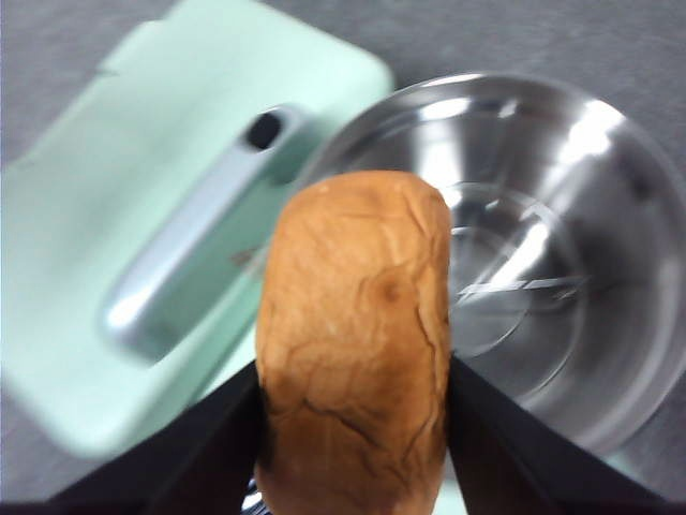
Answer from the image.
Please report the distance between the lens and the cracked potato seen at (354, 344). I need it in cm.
I'd estimate 9.7 centimetres.
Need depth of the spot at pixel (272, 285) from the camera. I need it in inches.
Approximately 4.1 inches.
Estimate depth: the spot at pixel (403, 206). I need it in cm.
It's about 10.5 centimetres away.
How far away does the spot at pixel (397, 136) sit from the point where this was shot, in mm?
About 205 millimetres from the camera.
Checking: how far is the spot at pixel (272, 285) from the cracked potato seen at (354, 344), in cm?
2.2 centimetres
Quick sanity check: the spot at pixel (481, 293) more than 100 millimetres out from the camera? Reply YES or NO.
YES.
